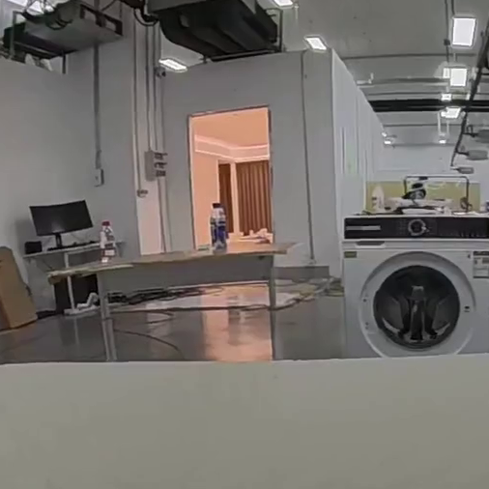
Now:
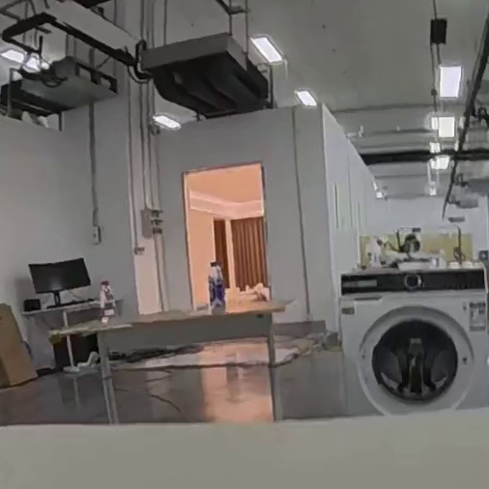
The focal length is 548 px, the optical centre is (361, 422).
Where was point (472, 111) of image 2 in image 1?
[485, 63]
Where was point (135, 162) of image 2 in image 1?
[140, 105]
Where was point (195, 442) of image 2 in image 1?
[194, 384]
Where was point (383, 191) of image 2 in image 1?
[391, 139]
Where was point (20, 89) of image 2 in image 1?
[24, 32]
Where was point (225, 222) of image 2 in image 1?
[230, 166]
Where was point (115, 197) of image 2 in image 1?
[118, 140]
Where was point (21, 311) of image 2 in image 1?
[22, 254]
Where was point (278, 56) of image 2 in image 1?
[288, 1]
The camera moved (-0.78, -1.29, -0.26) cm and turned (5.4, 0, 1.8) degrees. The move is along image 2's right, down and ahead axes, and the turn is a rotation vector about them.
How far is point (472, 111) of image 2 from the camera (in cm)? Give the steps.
In image 1: (485, 63)
Lens distortion: too large to triangulate
Depth by eye ≈ 710.2 cm
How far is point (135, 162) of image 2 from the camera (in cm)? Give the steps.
In image 1: (140, 105)
Lens distortion: too large to triangulate
Depth by eye ≈ 619.8 cm
